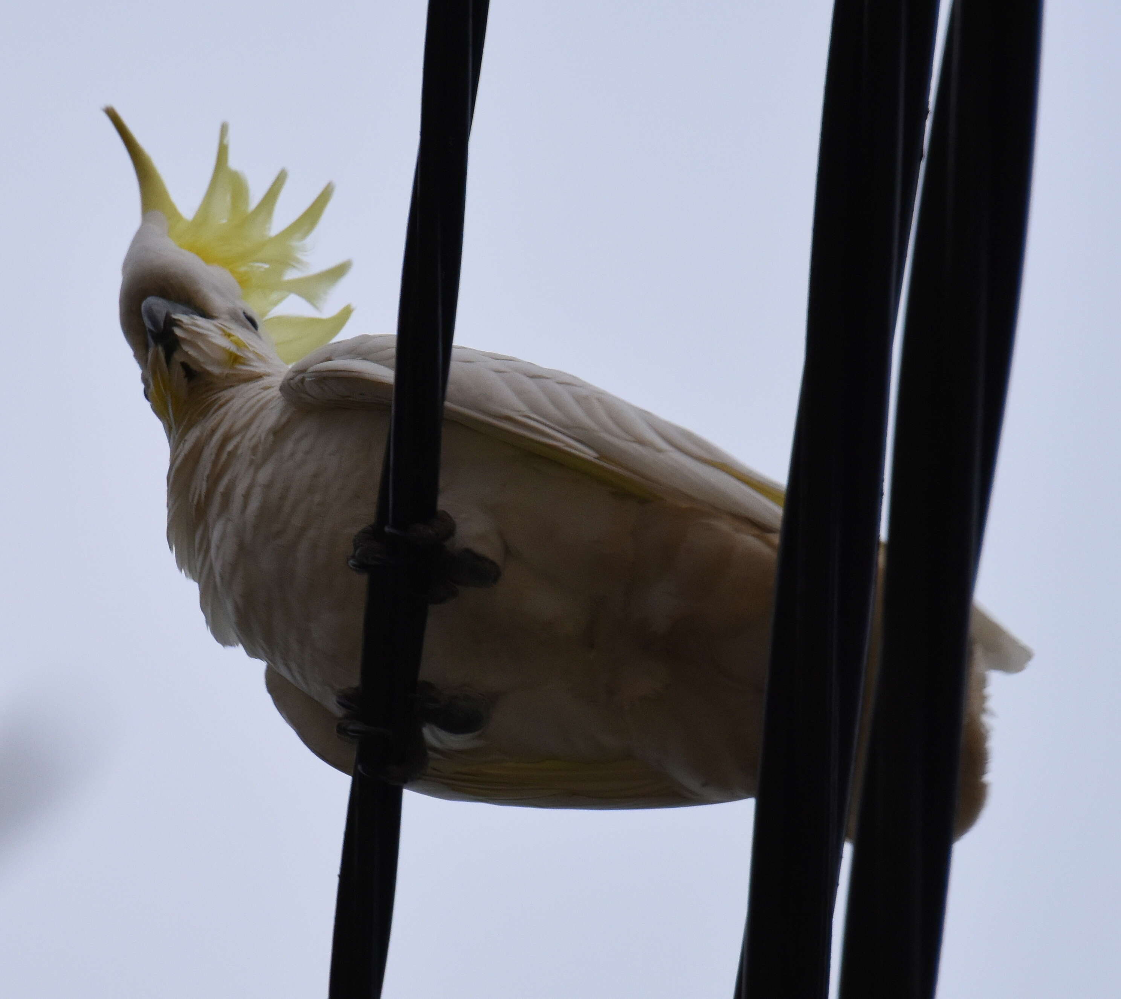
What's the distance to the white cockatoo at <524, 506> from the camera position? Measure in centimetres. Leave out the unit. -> 71.0
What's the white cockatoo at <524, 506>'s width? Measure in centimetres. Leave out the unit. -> 18.1
